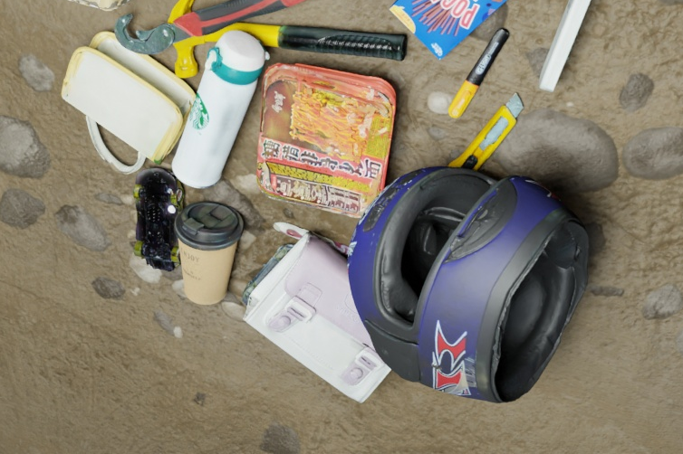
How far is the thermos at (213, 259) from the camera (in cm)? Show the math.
Opposite edges: (216, 202), (190, 301)
Physical size across the line of sight ≈ 14.1 cm
Size in pixels = √((216 - 190)² + (301 - 202)²) = 102 px
Focal length ≈ 830 px
Depth = focal length × physical size / size in pixels = 830 × 14.1 / 102 = 114.7 cm
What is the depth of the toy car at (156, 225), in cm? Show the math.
Opposite edges: (159, 166), (159, 269)
Physical size across the line of sight ≈ 14.4 cm
Size in pixels = 269 - 166 = 103 px
Depth = focal length × physical size / size in pixels = 830 × 14.4 / 103 = 116.0 cm
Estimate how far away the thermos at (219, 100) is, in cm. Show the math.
Opposite edges: (246, 32), (188, 186)
Physical size across the line of sight ≈ 20.4 cm
Size in pixels = √((246 - 188)² + (186 - 32)²) = 165 px
Depth = focal length × physical size / size in pixels = 830 × 20.4 / 165 = 102.6 cm
